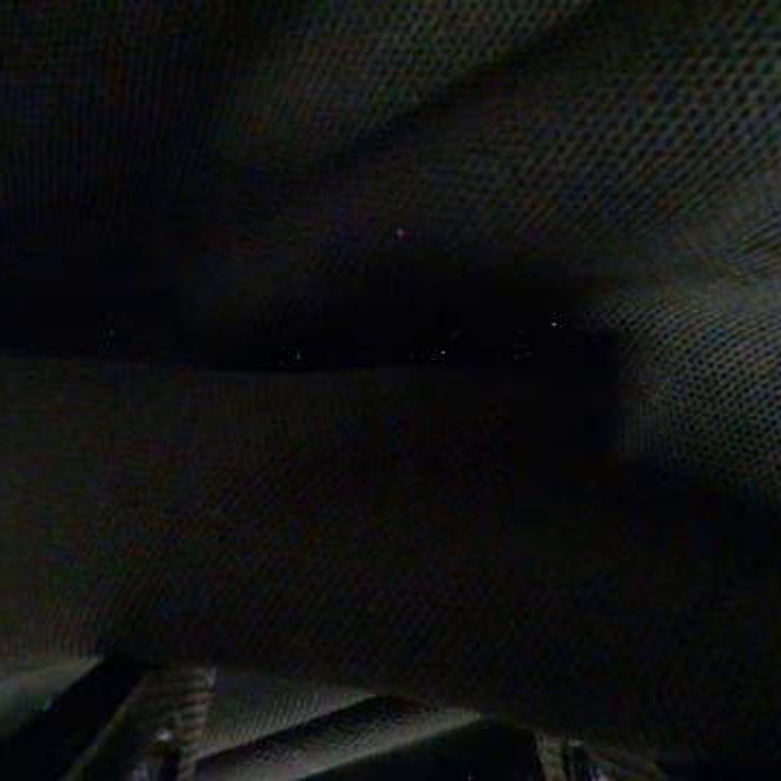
- Find the offset of the dark fabric at x=155, y=270 from the fingertip point, expressed in the gripper frame. Roughly is fine. Reply in plain English.
- Roughly 28 millimetres to the left, 46 millimetres up and 20 millimetres forward.
